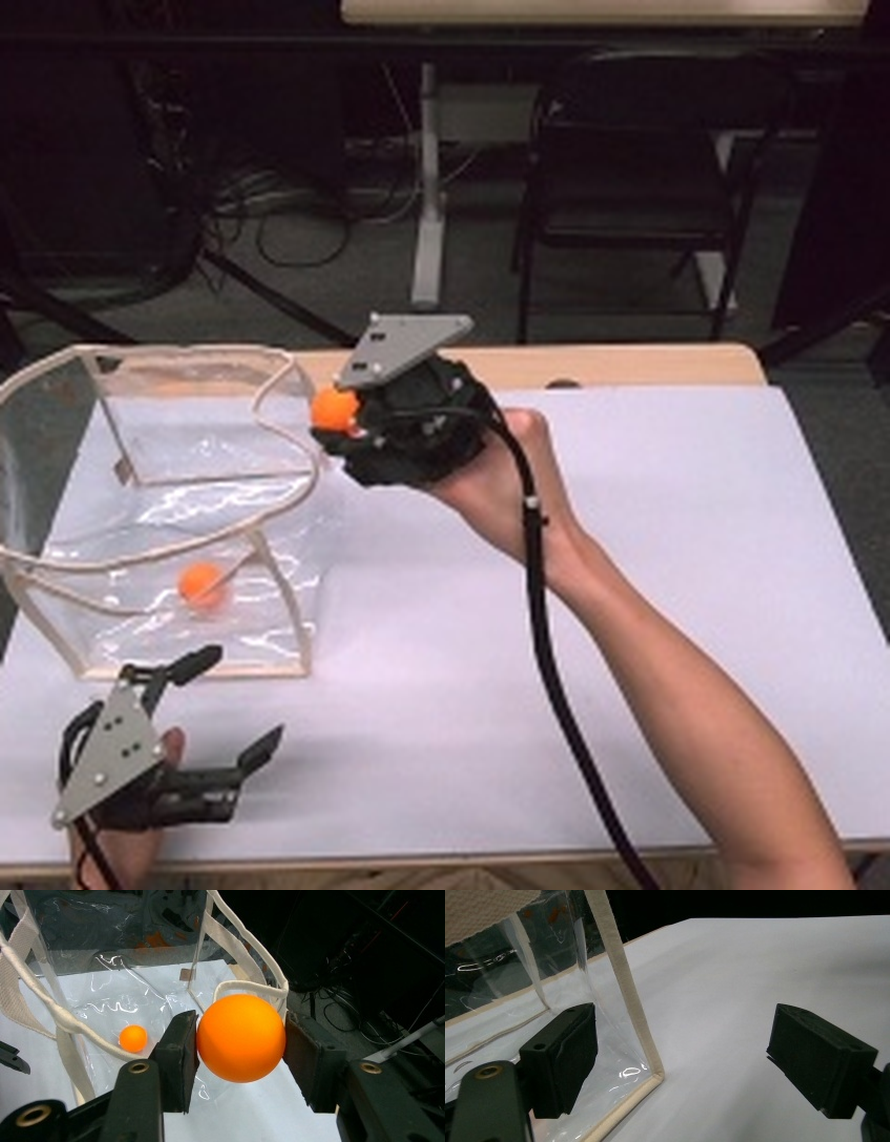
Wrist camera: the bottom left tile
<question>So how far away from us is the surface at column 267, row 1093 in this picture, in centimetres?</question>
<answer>37.1 centimetres from the camera.</answer>
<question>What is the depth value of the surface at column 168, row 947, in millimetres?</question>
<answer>Roughly 398 millimetres.</answer>
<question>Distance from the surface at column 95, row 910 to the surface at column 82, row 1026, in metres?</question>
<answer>roughly 0.240 metres</answer>
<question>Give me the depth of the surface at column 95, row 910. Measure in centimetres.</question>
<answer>About 29.5 centimetres.</answer>
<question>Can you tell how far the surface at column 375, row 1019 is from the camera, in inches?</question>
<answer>The camera is 67.5 inches from the surface at column 375, row 1019.</answer>
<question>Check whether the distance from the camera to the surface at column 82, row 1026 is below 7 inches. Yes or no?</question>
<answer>Yes</answer>
